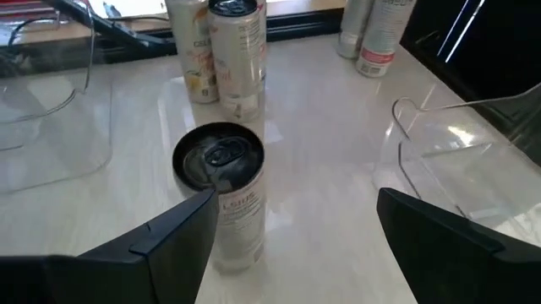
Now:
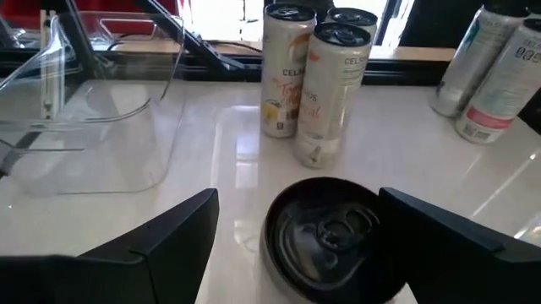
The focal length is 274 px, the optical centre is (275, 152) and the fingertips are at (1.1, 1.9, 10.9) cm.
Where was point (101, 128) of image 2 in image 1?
[31, 125]
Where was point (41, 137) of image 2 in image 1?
out of view
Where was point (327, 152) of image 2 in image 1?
[248, 107]
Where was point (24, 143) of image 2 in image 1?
out of view
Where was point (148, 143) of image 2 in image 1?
[87, 130]
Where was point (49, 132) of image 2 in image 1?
out of view
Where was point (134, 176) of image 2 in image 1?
[81, 161]
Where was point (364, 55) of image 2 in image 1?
[255, 20]
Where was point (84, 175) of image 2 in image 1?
[29, 169]
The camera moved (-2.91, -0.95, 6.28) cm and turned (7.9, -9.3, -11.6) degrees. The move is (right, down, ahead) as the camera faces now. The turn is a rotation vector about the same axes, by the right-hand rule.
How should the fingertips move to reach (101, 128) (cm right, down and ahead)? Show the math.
Match in image 1: (31, 125)
Lens distortion: small, but there's too little parallax to triangulate reliably
Depth ≈ 22.7 cm
Right of the camera ≈ -14.6 cm
Down from the camera ≈ -2.0 cm
From the fingertips = (right, down, depth) - fingertips = (-14.6, -2.0, 22.7) - (1.1, 1.9, 10.9) = (-15.7, -3.9, 11.8) cm
Would closing now pinch that exact spot? no
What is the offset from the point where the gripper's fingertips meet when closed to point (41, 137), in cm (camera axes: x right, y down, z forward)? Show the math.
Match in image 1: out of view, so can't triangulate
Depth ≈ 22.6 cm
Right of the camera ≈ -19.6 cm
Down from the camera ≈ -1.3 cm
From the fingertips = (right, down, depth) - fingertips = (-19.6, -1.3, 22.6) - (1.1, 1.9, 10.9) = (-20.7, -3.2, 11.7) cm
Would closing now pinch that exact spot? no
